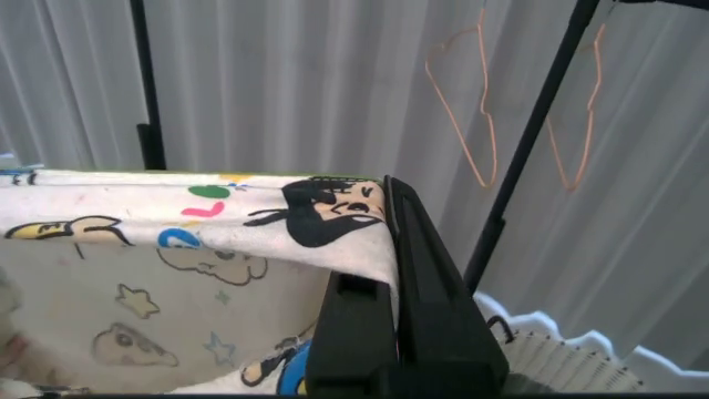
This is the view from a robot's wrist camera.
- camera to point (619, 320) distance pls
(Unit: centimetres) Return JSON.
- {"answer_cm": 129.8}
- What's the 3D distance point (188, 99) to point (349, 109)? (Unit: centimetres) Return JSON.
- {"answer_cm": 64.2}
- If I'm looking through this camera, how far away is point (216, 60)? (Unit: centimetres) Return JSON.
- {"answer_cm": 123.9}
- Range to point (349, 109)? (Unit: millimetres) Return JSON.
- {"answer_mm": 1208}
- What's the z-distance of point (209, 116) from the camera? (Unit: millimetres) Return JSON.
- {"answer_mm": 1374}
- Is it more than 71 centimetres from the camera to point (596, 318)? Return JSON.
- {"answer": true}
